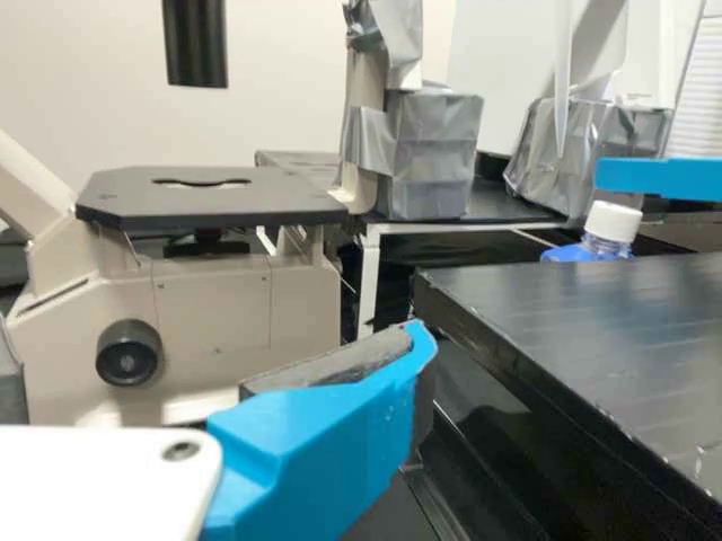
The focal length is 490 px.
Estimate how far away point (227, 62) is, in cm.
37.8
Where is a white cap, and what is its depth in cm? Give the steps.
Position in the image: (613, 222)
Edges: (608, 240), (618, 205)
Size in pixels = √((618 - 608)² + (240 - 205)²) = 36 px
Actual size ≈ 3.0 cm
Depth = focal length × actual size / size in pixels = 490 × 3.0 / 36 = 40.8 cm
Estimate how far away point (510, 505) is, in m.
0.28
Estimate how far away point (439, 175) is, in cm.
44.8
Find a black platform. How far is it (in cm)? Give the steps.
Position in the image: (131, 197)
Edges: (79, 198), (333, 198)
Size in pixels = 333 - 79 = 254 px
Actual size ≈ 18.2 cm
Depth = focal length × actual size / size in pixels = 490 × 18.2 / 254 = 35.1 cm
